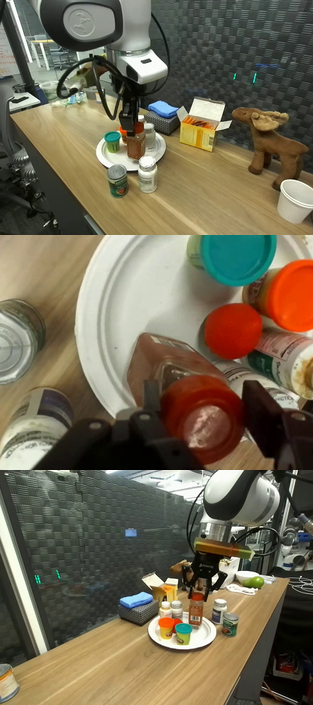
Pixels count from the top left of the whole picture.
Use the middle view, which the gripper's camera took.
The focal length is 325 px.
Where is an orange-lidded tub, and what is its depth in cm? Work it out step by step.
Location: (301, 296)
Opposite edges: (280, 267), (306, 331)
Size in pixels = sqrt((306 - 280)^2 + (331 - 267)^2) = 69 px
Real size ≈ 5.0 cm
Depth = focal length * real size / size in pixels = 325 * 5.0 / 69 = 23.6 cm
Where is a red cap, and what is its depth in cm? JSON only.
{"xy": [203, 421], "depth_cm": 15.2}
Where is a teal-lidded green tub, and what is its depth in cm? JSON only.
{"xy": [239, 245], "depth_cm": 21.2}
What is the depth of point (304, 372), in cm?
21.7
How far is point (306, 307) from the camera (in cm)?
23.0
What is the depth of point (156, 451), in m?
0.096
